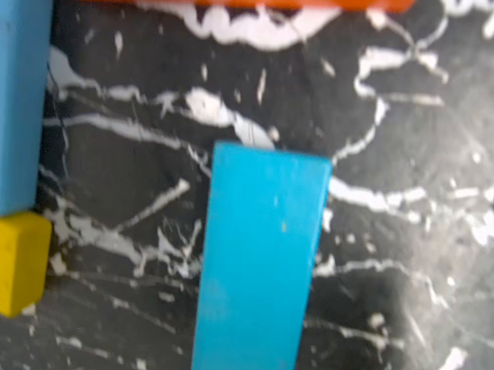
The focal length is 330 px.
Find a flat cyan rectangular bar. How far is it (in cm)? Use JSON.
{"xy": [256, 300], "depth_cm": 8.7}
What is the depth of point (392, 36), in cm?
7.9
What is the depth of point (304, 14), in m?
0.08
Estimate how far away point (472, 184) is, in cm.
8.3
